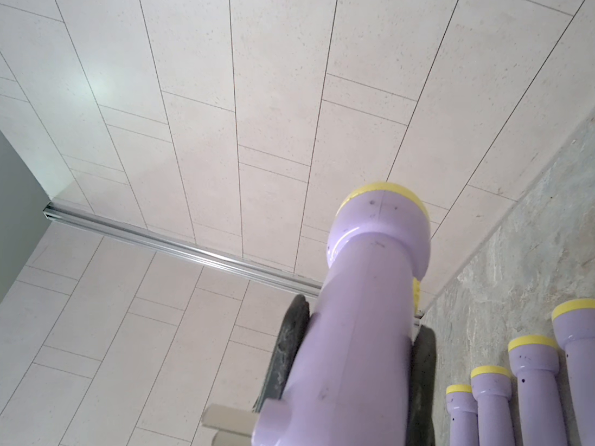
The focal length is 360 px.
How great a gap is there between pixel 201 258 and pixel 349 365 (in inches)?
32.43

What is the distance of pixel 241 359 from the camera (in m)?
0.789

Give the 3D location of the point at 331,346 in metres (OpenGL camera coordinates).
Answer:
(0.010, -0.035, -0.107)

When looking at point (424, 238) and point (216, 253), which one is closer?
point (424, 238)

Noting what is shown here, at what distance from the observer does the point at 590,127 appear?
42.0cm

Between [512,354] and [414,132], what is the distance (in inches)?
12.09

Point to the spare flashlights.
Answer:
[541, 407]

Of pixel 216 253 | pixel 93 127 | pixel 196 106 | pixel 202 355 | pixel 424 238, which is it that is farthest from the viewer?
pixel 216 253

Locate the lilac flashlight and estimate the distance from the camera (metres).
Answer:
(359, 358), 0.102 metres

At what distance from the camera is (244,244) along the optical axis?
2.731 ft

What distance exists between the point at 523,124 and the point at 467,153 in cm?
7.7

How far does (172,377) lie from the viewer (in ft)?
2.492

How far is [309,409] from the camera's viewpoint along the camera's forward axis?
93mm

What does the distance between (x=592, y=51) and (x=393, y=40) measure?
218mm

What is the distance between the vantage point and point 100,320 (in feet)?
2.679

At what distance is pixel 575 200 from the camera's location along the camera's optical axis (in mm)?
401

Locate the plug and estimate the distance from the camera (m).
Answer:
(272,415), 0.094 m

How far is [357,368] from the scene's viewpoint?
9.9 centimetres

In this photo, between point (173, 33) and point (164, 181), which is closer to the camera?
point (173, 33)

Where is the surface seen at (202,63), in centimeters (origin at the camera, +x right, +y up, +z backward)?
(-12.8, 20.1, -55.3)
